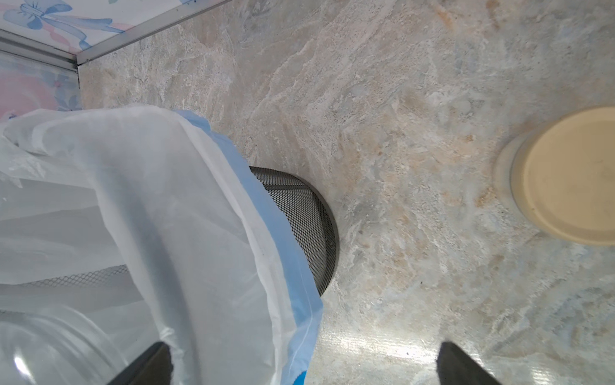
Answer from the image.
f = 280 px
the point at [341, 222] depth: 14.4 inches
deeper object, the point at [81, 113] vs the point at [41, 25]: the point at [41, 25]
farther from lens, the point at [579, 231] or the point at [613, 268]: the point at [613, 268]
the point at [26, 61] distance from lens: 23.0 inches
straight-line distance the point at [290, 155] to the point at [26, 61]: 24.7 inches
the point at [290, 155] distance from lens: 15.4 inches
